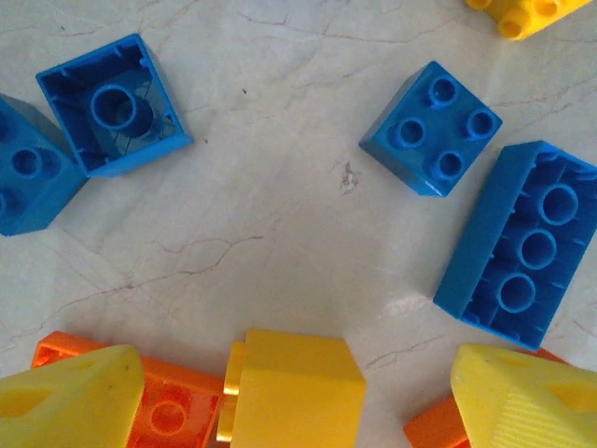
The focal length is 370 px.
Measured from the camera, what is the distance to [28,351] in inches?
5.23

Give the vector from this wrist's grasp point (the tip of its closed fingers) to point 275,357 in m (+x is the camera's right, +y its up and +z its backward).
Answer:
(-0.006, -0.007, -0.026)

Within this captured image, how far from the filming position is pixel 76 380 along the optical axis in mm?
70

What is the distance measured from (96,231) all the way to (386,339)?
11.6cm

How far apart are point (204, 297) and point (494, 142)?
12.4 centimetres

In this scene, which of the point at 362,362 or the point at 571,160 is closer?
the point at 571,160

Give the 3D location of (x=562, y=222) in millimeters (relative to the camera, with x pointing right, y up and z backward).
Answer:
(87, 1, -117)

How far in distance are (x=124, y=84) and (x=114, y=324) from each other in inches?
3.34

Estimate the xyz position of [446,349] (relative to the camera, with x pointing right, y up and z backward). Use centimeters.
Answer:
(6.1, -5.0, -14.5)

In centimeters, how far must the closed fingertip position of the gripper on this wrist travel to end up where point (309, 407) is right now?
2.7

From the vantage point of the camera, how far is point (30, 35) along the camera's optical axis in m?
0.122

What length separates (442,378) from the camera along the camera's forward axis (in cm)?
14.7

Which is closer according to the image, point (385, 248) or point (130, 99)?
point (130, 99)

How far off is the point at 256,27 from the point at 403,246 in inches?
3.76

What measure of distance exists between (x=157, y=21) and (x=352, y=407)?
14.2 cm

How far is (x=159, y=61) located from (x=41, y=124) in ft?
0.140

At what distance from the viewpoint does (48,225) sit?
128 mm

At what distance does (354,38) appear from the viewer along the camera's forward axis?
0.130m

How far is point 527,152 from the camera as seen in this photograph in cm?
12.0

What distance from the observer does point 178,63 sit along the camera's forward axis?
126mm

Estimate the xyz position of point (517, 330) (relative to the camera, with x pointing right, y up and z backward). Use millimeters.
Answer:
(78, -37, -126)

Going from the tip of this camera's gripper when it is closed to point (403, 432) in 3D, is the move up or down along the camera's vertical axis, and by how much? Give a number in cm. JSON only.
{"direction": "down", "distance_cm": 4.9}

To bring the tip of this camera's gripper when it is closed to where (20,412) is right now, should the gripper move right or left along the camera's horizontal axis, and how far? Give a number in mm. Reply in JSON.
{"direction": "left", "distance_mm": 54}

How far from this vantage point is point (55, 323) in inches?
5.22
